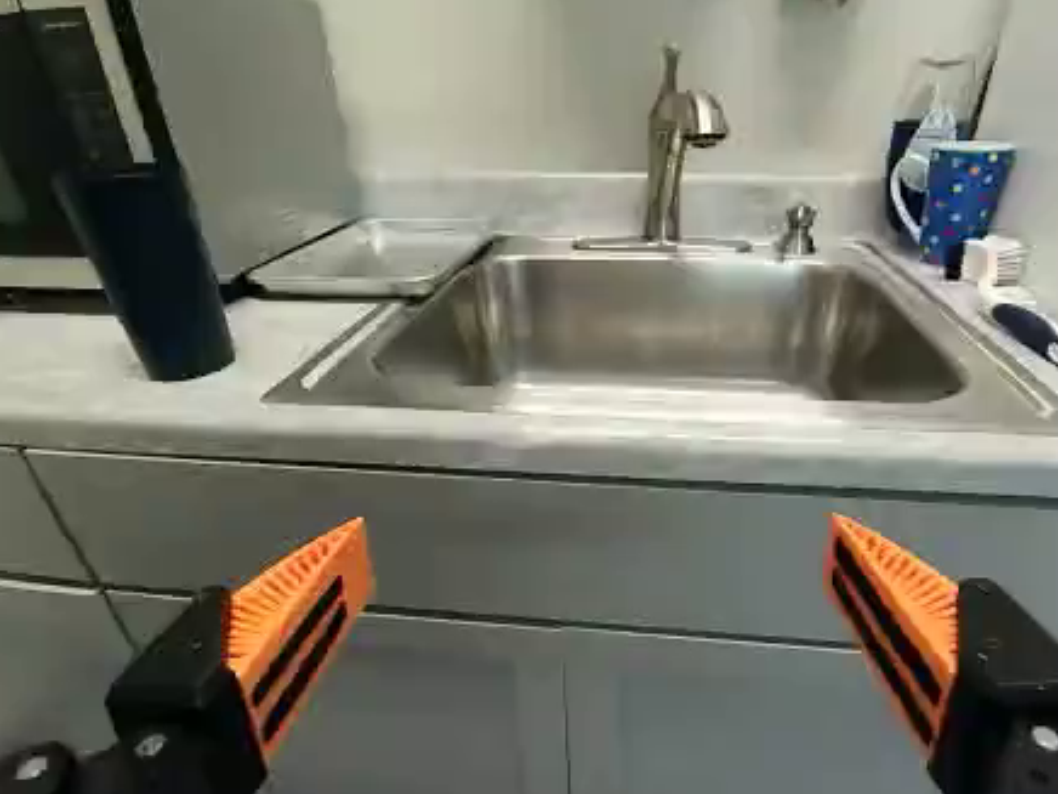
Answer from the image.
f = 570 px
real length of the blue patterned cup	110 mm
